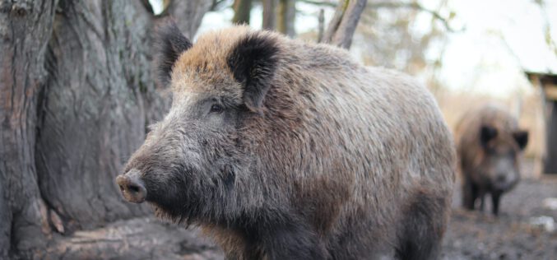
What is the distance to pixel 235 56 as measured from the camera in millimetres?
3686

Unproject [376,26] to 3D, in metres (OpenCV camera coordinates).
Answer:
(1.86, -1.96, 10.91)

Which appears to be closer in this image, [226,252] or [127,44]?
[226,252]

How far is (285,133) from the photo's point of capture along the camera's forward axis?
3.80 m

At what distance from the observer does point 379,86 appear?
15.5 feet

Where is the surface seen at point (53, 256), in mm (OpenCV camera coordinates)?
(-1888, 1058, 4801)

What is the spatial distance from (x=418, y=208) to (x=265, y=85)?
1.83 metres

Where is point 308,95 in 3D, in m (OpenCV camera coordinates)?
(0.21, -0.24, 4.00)

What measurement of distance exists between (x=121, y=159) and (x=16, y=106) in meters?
1.07

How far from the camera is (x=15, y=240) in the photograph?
474cm

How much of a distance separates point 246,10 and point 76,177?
2610 mm

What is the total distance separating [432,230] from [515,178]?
7.14m

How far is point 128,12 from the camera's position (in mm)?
5344

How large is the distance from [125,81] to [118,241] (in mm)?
1457

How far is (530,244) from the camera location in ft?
25.5

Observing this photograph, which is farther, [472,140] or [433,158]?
[472,140]

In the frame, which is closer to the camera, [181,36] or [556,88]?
[181,36]

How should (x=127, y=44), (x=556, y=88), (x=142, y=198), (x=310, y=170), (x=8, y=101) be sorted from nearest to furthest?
(x=142, y=198) < (x=310, y=170) < (x=8, y=101) < (x=127, y=44) < (x=556, y=88)

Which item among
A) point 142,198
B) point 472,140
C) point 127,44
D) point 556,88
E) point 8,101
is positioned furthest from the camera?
point 556,88

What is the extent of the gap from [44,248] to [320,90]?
106 inches

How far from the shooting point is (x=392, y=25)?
33.6 feet

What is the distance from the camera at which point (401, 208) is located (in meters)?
4.55

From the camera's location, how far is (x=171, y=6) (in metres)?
5.68
